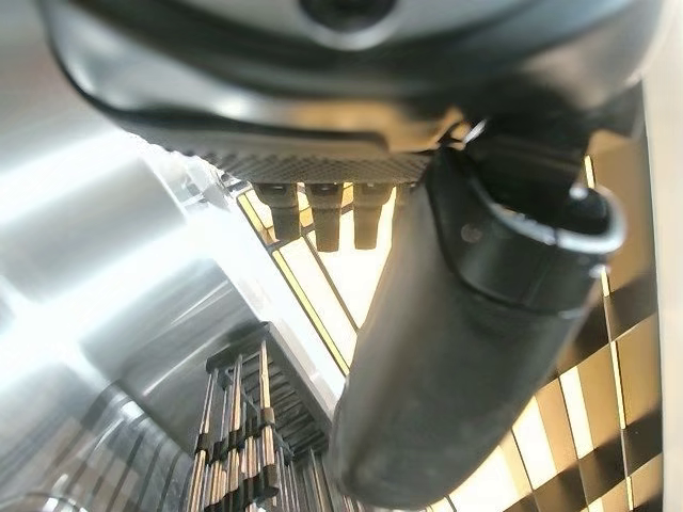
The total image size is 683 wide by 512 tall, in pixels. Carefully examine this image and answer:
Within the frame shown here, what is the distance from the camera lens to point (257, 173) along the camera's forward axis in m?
0.08

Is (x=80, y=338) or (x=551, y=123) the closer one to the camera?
(x=551, y=123)

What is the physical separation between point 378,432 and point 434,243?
0.165 ft

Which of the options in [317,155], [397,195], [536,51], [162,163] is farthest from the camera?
[162,163]

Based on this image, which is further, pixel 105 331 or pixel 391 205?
pixel 105 331

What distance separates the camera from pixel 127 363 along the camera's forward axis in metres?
0.41

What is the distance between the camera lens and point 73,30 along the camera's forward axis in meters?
0.04

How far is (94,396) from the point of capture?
14.62 inches

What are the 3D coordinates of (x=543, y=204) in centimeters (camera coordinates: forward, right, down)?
(5.3, 3.1, -1.1)

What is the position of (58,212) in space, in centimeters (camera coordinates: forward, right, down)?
(33.7, -31.0, -6.0)

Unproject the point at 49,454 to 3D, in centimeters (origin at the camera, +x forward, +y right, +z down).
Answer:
(30.1, -28.8, 17.3)

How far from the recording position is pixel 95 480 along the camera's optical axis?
329 millimetres

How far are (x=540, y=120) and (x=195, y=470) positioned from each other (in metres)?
0.33

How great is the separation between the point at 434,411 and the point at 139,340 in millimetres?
443

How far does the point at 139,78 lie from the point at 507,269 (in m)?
0.06

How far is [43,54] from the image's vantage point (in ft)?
0.94

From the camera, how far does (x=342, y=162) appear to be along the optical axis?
7.1 cm

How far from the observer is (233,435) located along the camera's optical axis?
294mm

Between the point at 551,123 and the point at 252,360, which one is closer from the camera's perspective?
the point at 551,123

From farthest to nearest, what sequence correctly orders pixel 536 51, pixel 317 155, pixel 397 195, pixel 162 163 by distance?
1. pixel 162 163
2. pixel 397 195
3. pixel 317 155
4. pixel 536 51

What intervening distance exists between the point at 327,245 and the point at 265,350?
0.30 metres

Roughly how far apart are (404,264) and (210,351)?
1.423 feet

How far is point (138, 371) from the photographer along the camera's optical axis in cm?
41.2
